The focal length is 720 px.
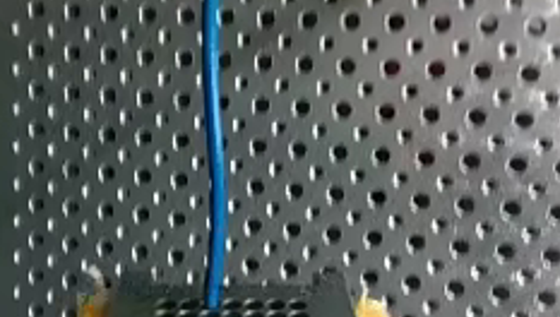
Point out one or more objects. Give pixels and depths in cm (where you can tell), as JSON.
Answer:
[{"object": "blue cable", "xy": [215, 116]}, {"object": "perforated table", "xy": [489, 152], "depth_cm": 34.4}]

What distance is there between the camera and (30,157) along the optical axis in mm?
380

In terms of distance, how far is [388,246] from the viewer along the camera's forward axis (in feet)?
1.165

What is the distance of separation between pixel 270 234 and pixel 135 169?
0.078 m

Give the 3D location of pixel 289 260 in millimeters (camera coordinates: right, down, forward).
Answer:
(5, 52, 363)

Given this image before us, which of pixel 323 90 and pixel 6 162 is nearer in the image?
pixel 323 90

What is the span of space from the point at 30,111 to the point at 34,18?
0.048m

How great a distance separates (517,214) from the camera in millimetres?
346

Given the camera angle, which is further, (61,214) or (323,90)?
(61,214)

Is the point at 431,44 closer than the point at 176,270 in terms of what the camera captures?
Yes

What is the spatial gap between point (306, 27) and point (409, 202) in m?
0.097

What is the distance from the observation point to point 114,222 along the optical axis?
0.376 metres

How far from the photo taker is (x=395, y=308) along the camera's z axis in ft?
1.173

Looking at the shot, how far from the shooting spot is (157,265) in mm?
375

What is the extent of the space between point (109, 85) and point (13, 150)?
66 millimetres

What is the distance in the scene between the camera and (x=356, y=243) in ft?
1.173

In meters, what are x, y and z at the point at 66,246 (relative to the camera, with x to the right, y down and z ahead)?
(-0.116, 0.047, 0.384)

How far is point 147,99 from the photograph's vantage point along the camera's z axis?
1.218 feet
